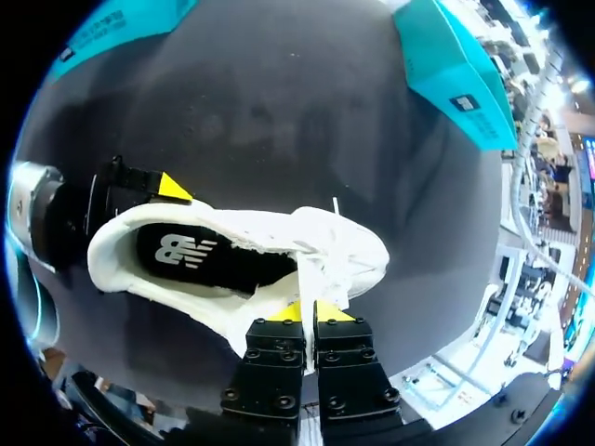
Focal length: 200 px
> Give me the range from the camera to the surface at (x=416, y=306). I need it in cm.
33.8cm
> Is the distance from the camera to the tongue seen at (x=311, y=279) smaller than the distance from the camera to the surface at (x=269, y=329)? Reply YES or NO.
NO
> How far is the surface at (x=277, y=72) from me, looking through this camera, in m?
0.186m
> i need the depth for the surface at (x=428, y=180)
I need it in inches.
11.6in
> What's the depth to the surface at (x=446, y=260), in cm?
35.4cm
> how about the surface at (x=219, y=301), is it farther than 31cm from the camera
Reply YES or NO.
NO
